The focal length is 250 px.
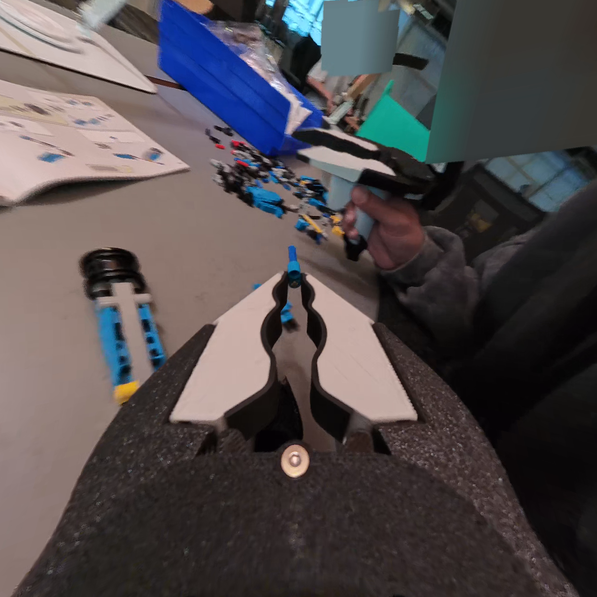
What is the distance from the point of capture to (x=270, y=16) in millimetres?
3044

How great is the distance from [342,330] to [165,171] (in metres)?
0.288

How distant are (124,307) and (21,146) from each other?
0.156 meters

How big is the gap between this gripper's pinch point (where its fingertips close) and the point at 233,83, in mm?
481

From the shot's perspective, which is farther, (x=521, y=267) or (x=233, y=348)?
(x=521, y=267)

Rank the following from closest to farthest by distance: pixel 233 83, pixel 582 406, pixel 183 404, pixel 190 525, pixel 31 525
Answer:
pixel 190 525
pixel 183 404
pixel 31 525
pixel 582 406
pixel 233 83

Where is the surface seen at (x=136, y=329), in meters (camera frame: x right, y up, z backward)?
(-0.088, -0.017, -0.137)

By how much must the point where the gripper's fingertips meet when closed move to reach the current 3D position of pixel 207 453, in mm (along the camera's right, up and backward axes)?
(-21, -50, 94)

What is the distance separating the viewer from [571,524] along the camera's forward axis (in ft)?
0.562

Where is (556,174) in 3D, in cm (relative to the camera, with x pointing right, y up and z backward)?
(513.4, 246.6, -498.6)

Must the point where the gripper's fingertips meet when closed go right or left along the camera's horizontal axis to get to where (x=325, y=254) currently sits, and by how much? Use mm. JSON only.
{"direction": "right", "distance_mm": 40}

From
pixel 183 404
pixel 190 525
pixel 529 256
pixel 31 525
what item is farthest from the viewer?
pixel 529 256

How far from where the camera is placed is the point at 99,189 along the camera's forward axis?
0.212m

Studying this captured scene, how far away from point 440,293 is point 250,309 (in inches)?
13.13

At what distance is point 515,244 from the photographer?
0.334m

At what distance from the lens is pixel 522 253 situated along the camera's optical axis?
28.9cm

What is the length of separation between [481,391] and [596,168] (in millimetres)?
6952

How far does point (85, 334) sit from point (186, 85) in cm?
54.9

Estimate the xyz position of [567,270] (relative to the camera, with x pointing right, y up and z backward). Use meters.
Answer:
(0.248, 0.025, -0.231)

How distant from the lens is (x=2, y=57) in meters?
0.248

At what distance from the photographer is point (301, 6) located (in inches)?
177.26

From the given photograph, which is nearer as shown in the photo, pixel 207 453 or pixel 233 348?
pixel 207 453

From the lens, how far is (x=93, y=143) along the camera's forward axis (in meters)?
0.236

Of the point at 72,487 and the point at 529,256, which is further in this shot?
the point at 529,256

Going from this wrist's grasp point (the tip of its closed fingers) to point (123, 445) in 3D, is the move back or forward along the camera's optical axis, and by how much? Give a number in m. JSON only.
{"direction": "back", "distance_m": 0.095}

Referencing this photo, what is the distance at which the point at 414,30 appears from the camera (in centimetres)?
474.9

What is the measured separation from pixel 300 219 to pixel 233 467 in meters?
0.348
